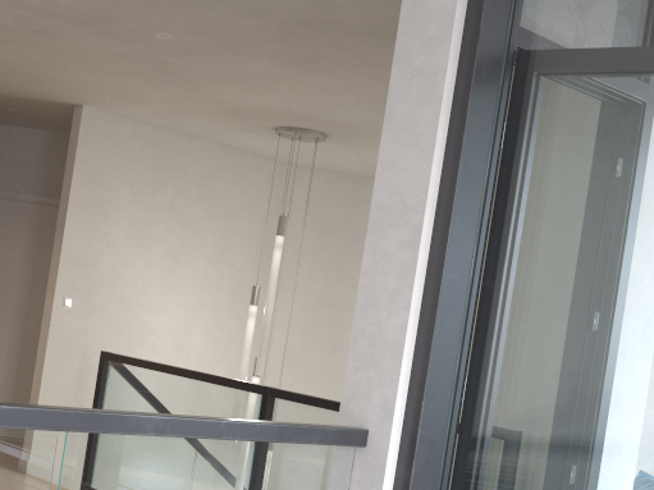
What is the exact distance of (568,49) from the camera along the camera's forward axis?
125 inches

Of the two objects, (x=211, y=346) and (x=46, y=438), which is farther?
(x=211, y=346)

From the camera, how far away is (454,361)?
3.24m

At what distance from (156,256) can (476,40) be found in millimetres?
5777

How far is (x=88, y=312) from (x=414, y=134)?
545 cm

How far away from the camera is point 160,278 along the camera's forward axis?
875cm

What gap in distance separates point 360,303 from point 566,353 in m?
0.60

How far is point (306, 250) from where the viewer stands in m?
9.74

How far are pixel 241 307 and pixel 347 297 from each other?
0.94 metres

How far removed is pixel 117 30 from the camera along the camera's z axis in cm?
574

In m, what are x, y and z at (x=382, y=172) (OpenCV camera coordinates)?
(0.16, -0.21, 3.33)

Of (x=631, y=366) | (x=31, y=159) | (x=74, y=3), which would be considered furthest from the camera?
(x=31, y=159)

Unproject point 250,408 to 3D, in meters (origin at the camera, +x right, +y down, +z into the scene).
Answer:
(-0.43, 0.91, 6.27)

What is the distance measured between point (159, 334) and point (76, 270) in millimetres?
950

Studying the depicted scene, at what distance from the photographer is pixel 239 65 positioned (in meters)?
6.20

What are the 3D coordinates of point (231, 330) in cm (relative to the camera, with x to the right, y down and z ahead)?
(-79, 71, 932)

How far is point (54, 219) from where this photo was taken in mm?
9660

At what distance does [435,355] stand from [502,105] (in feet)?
2.39

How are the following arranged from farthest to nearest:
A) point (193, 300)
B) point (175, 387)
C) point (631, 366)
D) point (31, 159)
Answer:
point (31, 159), point (193, 300), point (175, 387), point (631, 366)

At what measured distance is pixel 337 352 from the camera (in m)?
9.69

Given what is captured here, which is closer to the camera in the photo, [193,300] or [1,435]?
[1,435]

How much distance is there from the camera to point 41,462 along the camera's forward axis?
2437 millimetres

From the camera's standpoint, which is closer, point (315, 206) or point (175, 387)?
point (175, 387)
